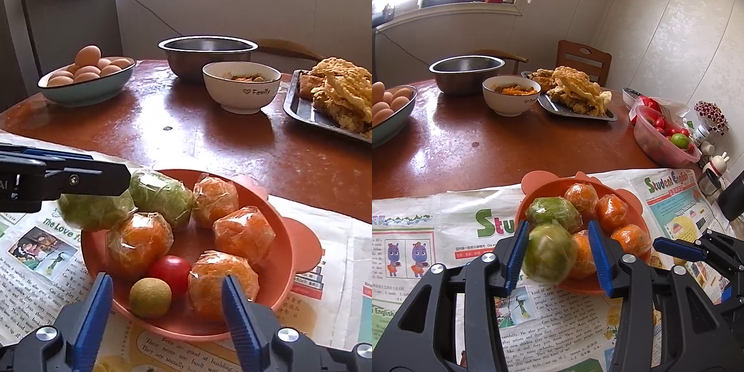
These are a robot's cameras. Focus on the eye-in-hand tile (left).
1. Who is nearer to the camera, the steel bowl at <208, 55> or the red tomato at <171, 272>?
a: the steel bowl
b: the red tomato
b: the red tomato
2. 1.4 centimeters of clearance, enough for the small brown-green fruit at <150, 297>?
a: No
b: Yes
a: No
3. Who's farther from the camera here, the wrapped green fruit at <163, 193> or the small brown-green fruit at <150, 297>?
a: the wrapped green fruit
b: the small brown-green fruit
a: the wrapped green fruit
